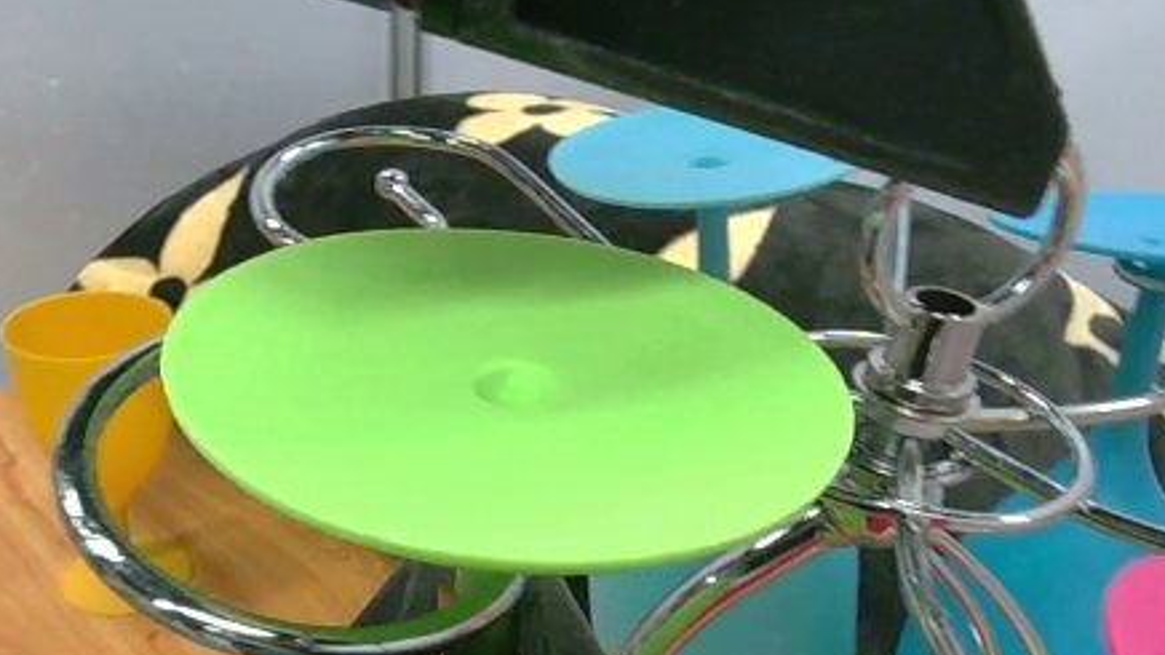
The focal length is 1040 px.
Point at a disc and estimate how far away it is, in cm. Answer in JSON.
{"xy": [484, 399], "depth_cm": 10.9}
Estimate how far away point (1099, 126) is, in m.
0.563
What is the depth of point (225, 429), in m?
0.097
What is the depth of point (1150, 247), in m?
0.199
